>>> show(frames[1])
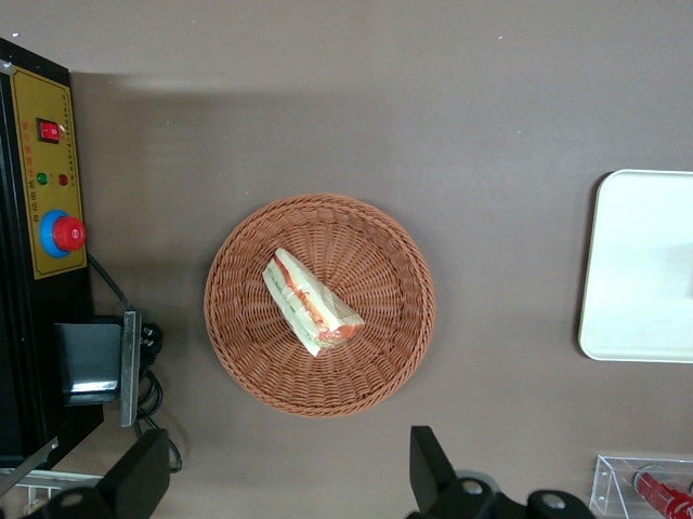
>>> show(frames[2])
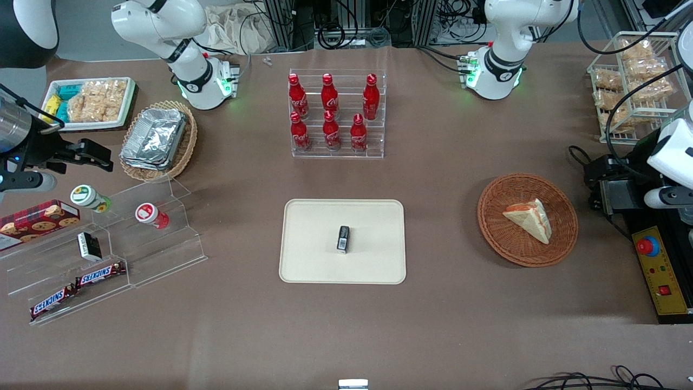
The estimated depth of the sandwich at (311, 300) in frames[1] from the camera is 19.0 inches.
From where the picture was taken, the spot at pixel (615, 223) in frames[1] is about 22.3 inches away.
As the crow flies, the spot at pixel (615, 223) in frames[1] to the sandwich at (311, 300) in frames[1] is 16.7 inches.
